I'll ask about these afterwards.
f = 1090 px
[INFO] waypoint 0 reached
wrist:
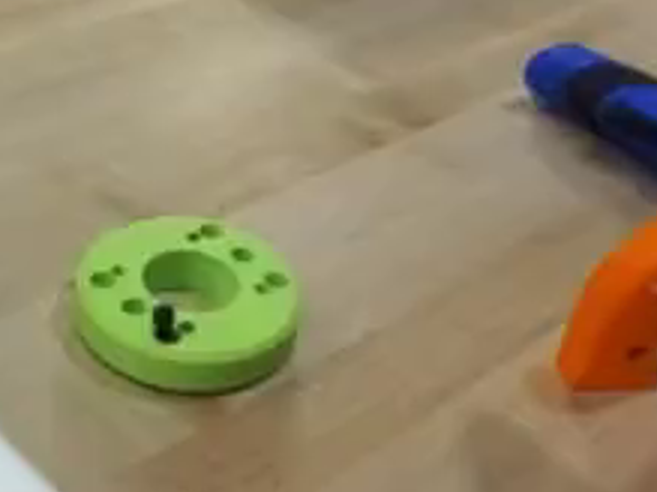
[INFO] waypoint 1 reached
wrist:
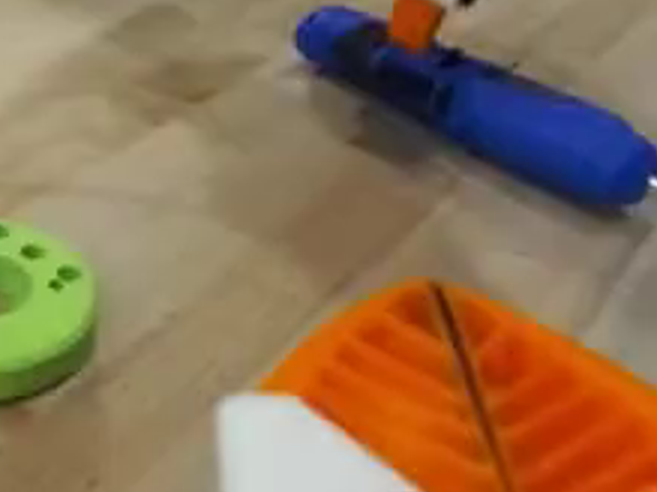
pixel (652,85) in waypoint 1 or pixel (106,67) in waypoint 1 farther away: Pixel (652,85) in waypoint 1
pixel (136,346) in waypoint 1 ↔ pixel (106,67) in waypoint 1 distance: 229 mm
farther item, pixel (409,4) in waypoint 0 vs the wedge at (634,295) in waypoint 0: Pixel (409,4) in waypoint 0
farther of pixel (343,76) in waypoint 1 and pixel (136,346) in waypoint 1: Pixel (343,76) in waypoint 1
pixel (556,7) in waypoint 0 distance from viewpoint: 767 mm
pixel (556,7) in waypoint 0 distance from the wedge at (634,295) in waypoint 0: 391 mm
